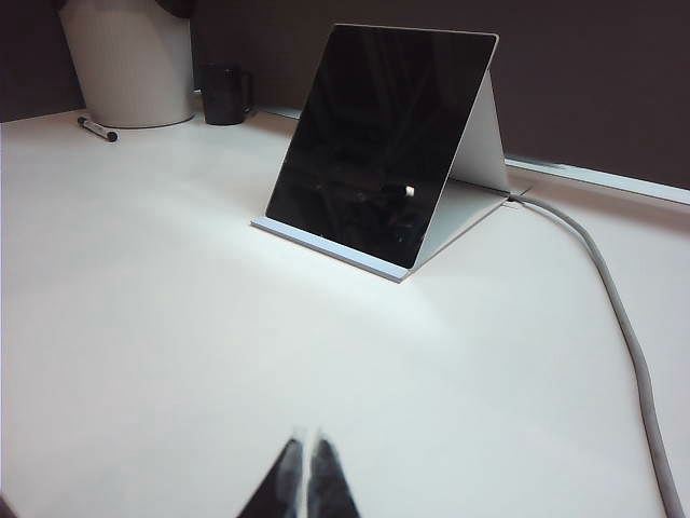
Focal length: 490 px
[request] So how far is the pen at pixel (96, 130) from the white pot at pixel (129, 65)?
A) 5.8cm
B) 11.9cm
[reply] B
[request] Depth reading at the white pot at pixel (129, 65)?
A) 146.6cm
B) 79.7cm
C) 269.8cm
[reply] B
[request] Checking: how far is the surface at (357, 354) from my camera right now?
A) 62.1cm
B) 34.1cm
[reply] B
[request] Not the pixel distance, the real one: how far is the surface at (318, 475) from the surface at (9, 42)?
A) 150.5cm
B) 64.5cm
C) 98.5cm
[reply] C
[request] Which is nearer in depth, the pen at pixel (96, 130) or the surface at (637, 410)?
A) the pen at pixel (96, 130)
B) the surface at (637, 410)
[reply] B
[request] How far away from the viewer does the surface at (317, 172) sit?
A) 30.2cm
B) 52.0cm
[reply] B
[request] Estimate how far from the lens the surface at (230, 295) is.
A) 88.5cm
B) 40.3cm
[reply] B
